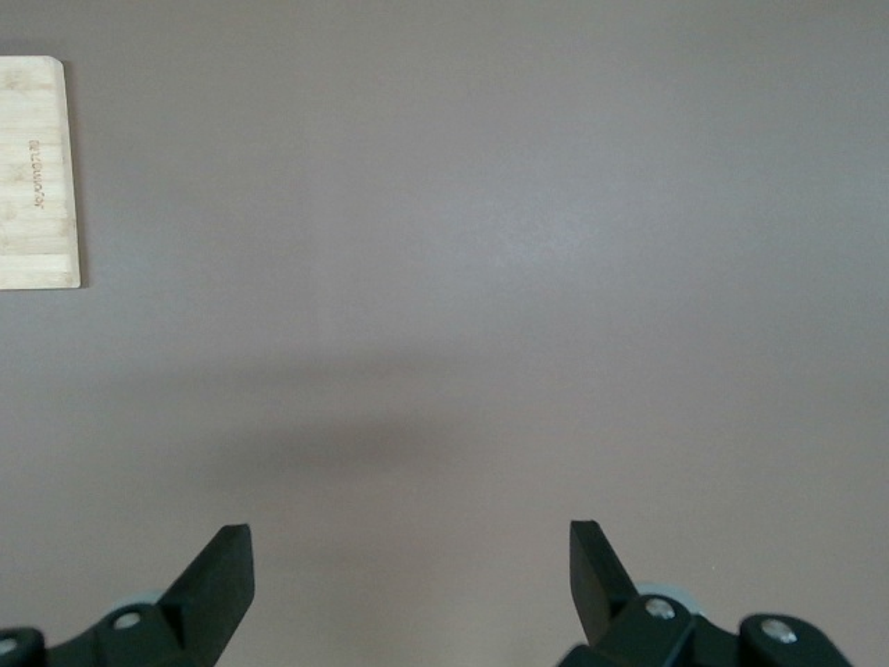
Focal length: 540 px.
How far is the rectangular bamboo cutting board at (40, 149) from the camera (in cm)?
56.6
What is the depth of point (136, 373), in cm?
60.0
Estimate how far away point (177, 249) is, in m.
0.59
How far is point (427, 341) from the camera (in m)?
0.59
